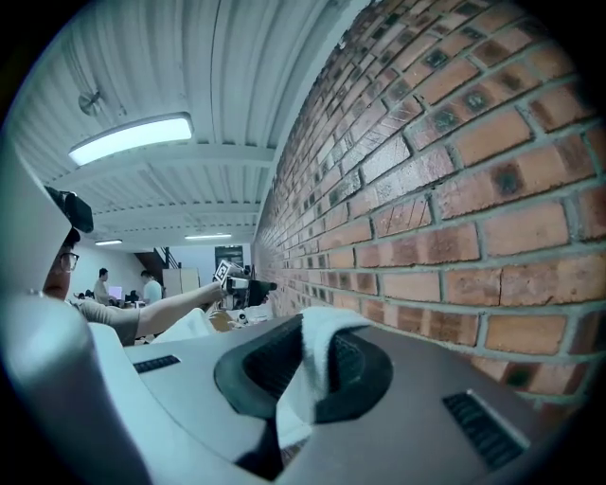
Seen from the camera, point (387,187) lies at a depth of 24 cm.
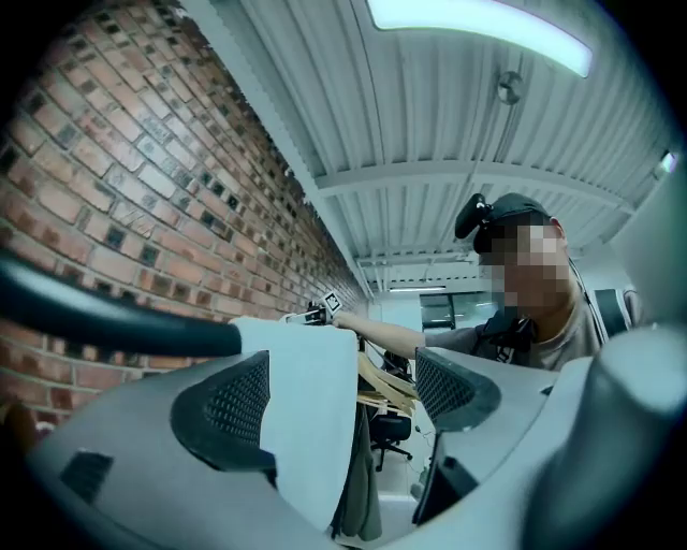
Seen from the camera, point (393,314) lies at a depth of 400 cm.
